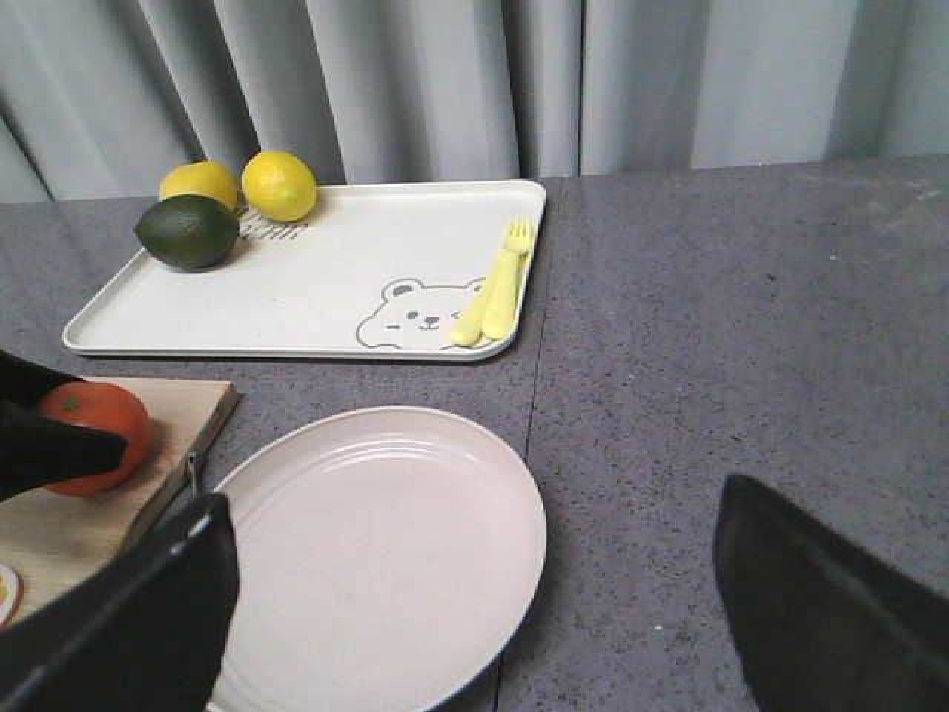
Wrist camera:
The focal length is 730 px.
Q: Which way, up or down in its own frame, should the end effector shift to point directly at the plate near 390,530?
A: To aim directly at the plate near 390,530, the end effector must shift, in its own frame, down.
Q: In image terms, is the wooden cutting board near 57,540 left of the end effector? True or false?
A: true
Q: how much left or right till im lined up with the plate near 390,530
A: Just about 50 millimetres left.
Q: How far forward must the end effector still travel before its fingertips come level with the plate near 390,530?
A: 251 millimetres ahead.
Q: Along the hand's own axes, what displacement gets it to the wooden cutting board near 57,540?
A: Move 242 millimetres left, 186 millimetres down and 256 millimetres forward.
